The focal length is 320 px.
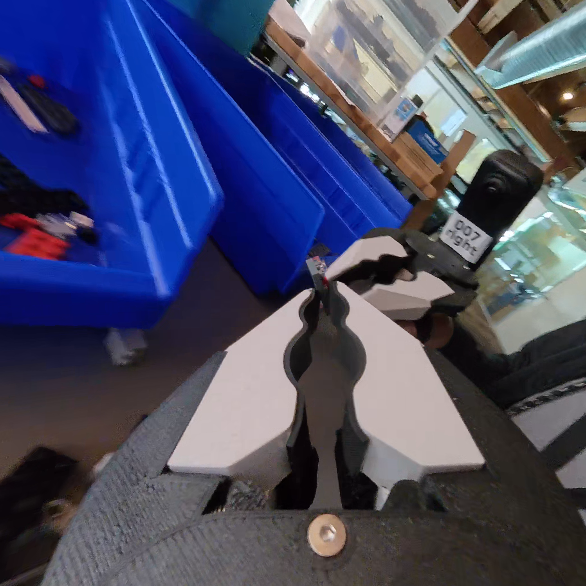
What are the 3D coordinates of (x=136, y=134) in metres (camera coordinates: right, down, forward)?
(-0.090, -0.092, 0.207)

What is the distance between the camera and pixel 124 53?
243 millimetres

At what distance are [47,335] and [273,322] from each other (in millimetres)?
127

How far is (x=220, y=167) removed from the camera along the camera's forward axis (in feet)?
0.916

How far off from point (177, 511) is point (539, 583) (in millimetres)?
59

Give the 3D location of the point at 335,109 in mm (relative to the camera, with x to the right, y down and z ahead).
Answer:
(186, -746, 1365)

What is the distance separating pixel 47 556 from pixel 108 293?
9.8 centimetres

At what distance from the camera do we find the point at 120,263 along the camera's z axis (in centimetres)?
19.4

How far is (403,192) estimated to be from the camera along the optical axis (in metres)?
1.394

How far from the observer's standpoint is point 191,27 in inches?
14.38

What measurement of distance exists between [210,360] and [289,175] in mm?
177

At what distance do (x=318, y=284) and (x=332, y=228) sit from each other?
31.1 centimetres

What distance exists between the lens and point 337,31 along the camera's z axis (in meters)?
1.318

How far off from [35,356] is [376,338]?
0.158 meters

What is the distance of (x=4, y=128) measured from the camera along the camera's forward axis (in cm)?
24.3

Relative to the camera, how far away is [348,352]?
10.2 cm

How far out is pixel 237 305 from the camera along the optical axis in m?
0.266

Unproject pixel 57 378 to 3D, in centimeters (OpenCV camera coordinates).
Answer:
(-10.8, 4.1, 15.7)
